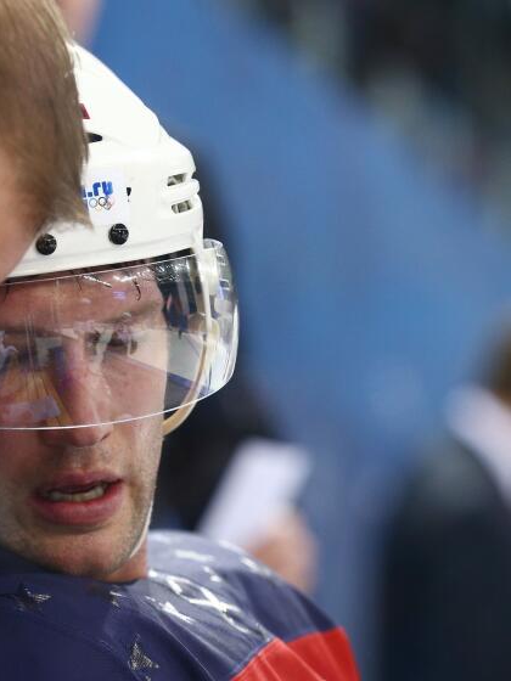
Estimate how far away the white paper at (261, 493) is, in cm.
750.8
